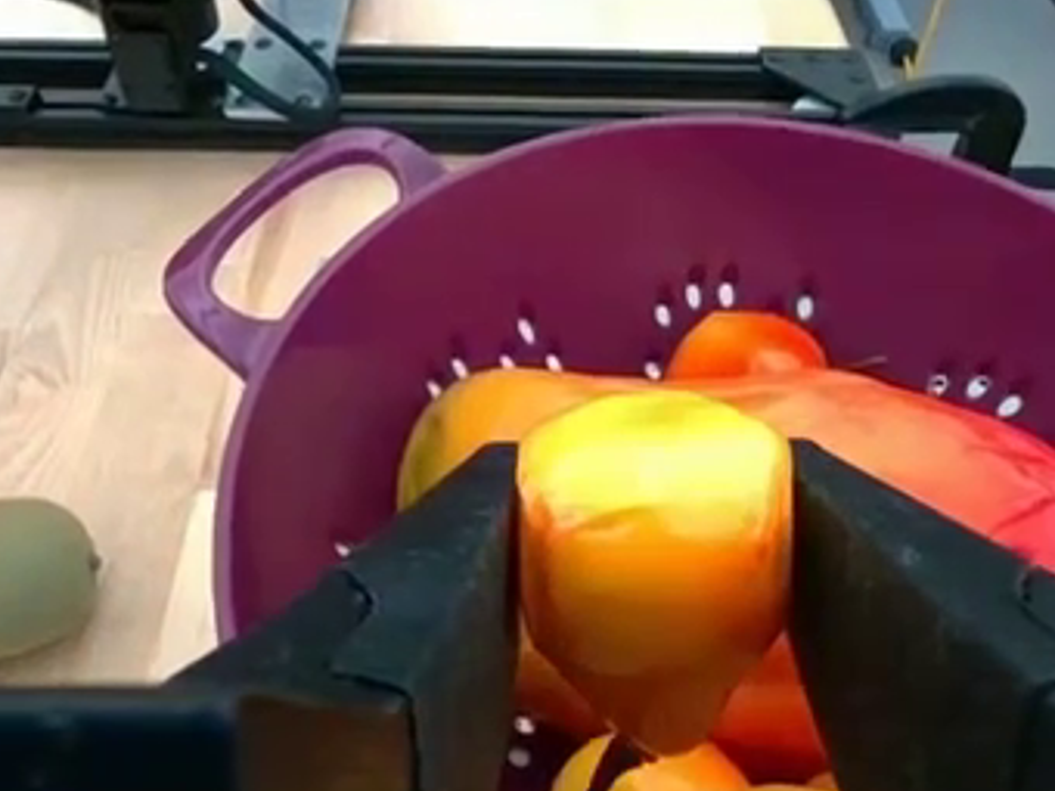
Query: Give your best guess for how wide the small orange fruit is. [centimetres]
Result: Just about 2.4 centimeters.
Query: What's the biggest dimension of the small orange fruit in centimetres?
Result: Roughly 3.6 centimeters at its longest.
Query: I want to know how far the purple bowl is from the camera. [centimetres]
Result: The camera is 17.4 centimeters from the purple bowl.
